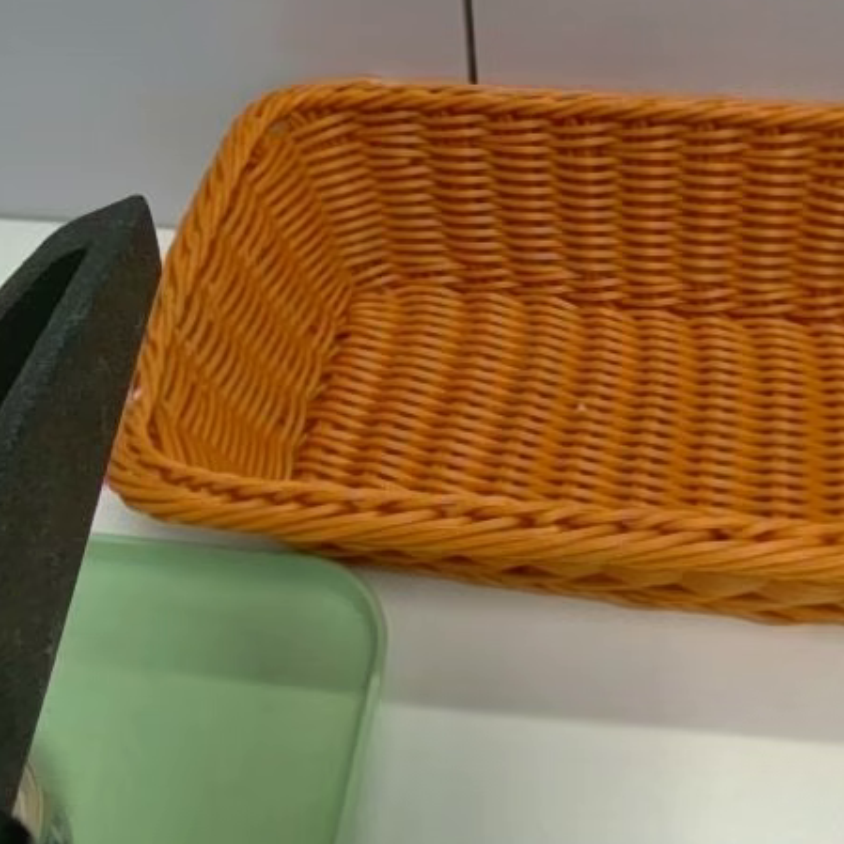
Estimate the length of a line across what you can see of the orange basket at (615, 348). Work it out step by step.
Actual size ≈ 18.2 cm
Edges: (621, 600), (647, 97)
Size in pixels = √((647 − 621)² + (600 − 97)²) = 504 px
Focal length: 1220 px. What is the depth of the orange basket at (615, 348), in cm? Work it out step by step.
Distance = focal length × actual size / size in pixels = 1220 × 18.2 / 504 = 44.1 cm
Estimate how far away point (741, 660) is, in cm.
39.8
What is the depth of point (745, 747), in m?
0.378
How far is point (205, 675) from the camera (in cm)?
39.6
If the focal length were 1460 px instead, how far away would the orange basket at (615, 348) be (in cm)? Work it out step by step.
Distance = focal length × actual size / size in pixels = 1460 × 18.2 / 504 = 52.7 cm
